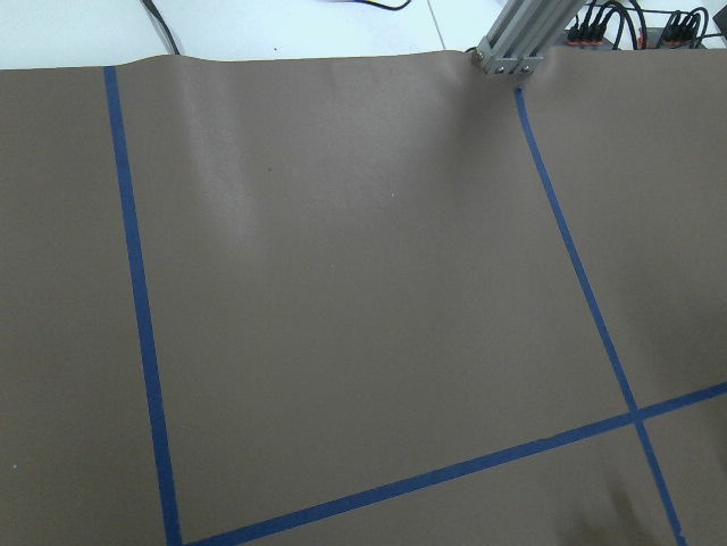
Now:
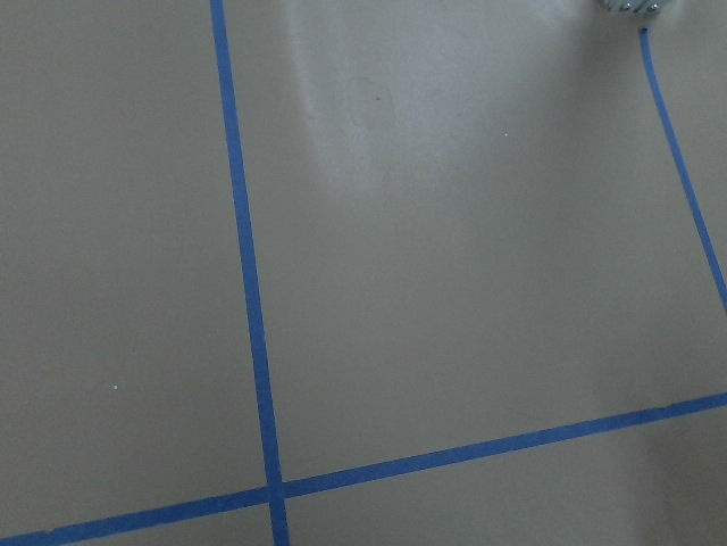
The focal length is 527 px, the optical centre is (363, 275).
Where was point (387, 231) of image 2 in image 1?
[281, 294]
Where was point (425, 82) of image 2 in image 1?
[315, 151]
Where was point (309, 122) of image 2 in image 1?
[204, 196]
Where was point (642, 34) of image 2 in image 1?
[517, 93]
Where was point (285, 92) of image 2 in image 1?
[180, 169]
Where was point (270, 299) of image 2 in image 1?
[168, 368]
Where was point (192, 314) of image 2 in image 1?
[91, 389]
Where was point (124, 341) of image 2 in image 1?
[23, 421]
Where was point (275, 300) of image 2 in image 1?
[173, 369]
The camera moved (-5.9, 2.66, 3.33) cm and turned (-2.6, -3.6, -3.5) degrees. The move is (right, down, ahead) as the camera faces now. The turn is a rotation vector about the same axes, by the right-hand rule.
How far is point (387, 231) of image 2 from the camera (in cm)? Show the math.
In image 1: (281, 294)
Lens distortion: small
Without the rotation = (281, 294) rotated by (2.6, 3.6, 3.5) degrees = (314, 266)
Disparity in x = 314 - 387 = -73 px
Pixels from centre = 314 - 363 = -49 px
Depth = (focal length * move right - pixels from centre * move ahead) / disparity = (527 * (-5.9) - (-49) * 3.33) / (-73) = (-3109.3 - (-163.17)) / (-73) = -2946.13 / (-73) = 40.4 cm
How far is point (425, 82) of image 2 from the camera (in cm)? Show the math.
In image 1: (315, 151)
Lens distortion: small
Without the rotation = (315, 151) rotated by (2.6, 3.6, 3.5) degrees = (356, 124)
Disparity in x = 356 - 425 = -69 px
Pixels from centre = 356 - 363 = -7 px
Depth = (focal length * move right - pixels from centre * move ahead) / disparity = (527 * (-5.9) - (-7) * 3.33) / (-69) = (-3109.3 - (-23.31)) / (-69) = -3085.99 / (-69) = 44.7 cm
